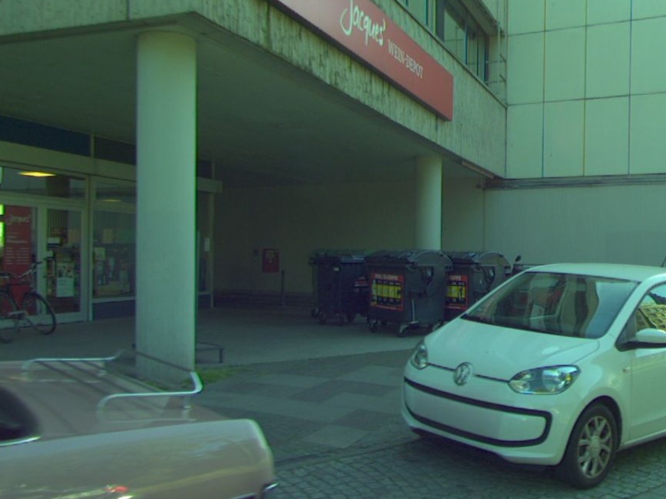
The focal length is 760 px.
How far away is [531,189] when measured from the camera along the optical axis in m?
20.4

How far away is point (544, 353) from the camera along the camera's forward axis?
5.11m

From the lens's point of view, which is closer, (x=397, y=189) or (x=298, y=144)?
(x=298, y=144)

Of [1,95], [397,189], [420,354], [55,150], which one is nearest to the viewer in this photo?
[420,354]

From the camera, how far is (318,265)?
14.7m

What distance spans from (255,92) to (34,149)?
4722 millimetres

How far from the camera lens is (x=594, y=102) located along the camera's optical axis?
19863 mm

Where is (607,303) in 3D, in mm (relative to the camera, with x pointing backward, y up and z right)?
(-6586, -461, 2443)

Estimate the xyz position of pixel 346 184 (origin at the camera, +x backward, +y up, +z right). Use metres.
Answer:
(-23.40, 1.92, 0.45)

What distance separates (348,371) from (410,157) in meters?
9.35

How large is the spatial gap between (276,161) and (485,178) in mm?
6213

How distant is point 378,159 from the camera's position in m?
18.0

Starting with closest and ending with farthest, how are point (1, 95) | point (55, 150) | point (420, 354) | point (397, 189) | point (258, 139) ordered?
1. point (420, 354)
2. point (1, 95)
3. point (55, 150)
4. point (258, 139)
5. point (397, 189)

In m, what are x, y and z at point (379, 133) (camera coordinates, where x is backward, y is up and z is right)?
(-14.32, 2.11, 0.90)

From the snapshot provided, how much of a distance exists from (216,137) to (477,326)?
10.4 meters

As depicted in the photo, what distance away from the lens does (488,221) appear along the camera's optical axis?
21.1m

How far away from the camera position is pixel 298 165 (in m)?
19.4

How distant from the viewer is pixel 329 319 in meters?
15.1

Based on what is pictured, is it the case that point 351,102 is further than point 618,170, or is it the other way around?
point 618,170

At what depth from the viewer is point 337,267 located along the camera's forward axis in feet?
47.1

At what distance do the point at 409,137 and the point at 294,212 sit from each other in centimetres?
1008

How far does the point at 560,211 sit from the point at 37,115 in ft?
42.9

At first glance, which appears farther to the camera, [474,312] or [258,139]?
[258,139]
